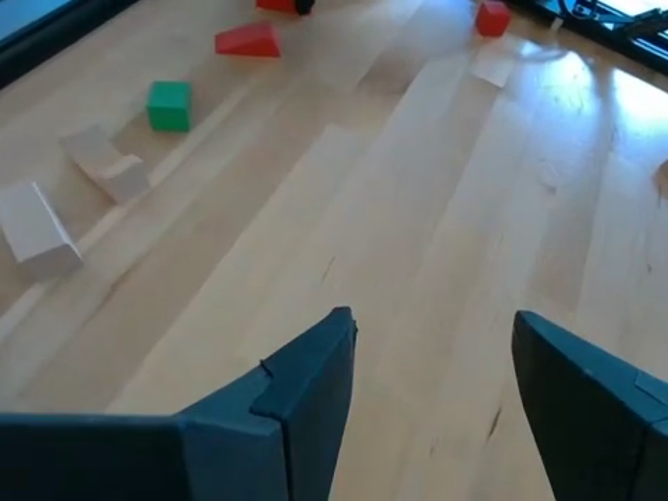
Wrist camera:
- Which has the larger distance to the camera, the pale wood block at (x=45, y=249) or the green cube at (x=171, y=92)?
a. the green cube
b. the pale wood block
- a
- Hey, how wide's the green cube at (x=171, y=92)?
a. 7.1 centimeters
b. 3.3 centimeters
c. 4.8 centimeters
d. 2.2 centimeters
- b
